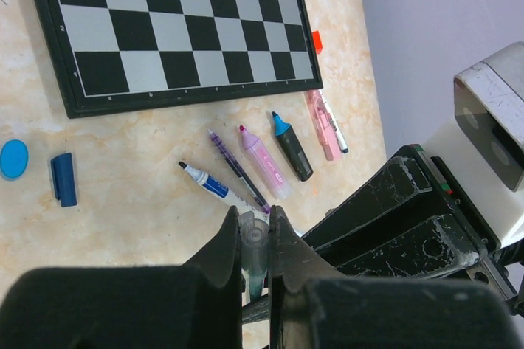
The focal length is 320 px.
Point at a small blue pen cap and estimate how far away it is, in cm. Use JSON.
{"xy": [61, 162], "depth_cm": 24.3}
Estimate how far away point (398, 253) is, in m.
0.14
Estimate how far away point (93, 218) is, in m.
0.26
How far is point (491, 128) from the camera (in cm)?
10.9
